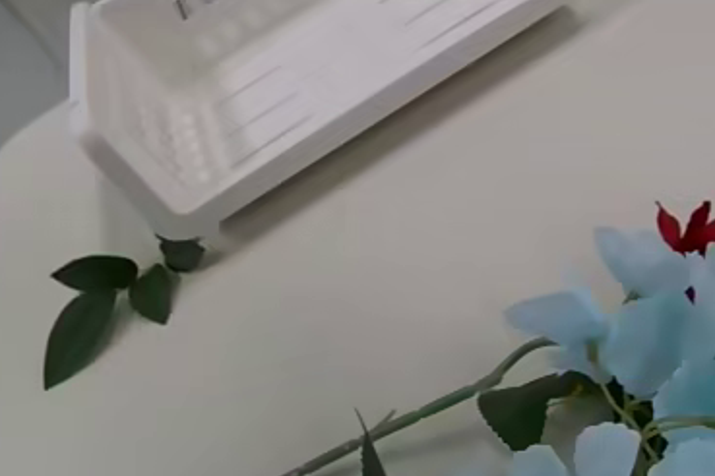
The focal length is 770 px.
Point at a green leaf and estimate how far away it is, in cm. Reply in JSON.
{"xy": [82, 329], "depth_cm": 52.4}
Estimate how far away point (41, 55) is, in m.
2.150
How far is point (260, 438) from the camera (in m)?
0.405
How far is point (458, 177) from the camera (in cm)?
48.6
